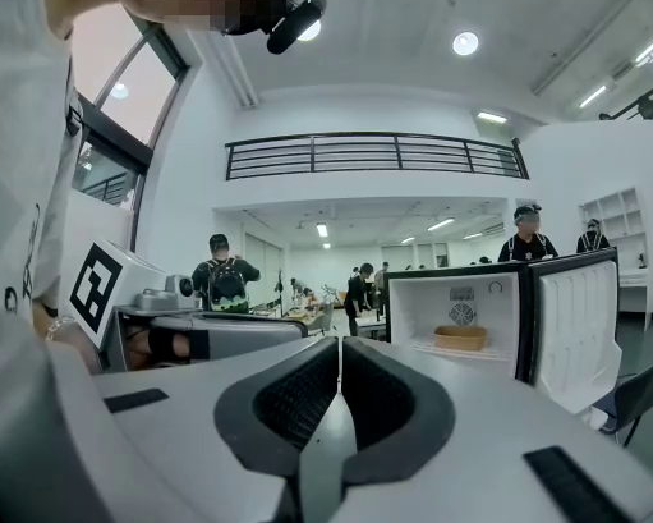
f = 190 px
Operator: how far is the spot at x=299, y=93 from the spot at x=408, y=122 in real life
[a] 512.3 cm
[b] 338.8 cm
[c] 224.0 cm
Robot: c
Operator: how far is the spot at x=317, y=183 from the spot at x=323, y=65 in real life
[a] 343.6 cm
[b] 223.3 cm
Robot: b
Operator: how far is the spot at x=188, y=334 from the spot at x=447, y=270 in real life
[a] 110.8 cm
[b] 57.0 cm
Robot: b
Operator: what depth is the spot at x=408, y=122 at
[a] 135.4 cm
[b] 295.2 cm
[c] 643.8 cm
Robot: b
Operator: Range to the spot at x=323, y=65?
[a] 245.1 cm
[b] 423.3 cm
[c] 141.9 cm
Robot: a
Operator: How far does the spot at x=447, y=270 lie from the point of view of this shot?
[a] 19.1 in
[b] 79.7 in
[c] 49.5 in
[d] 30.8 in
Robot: a
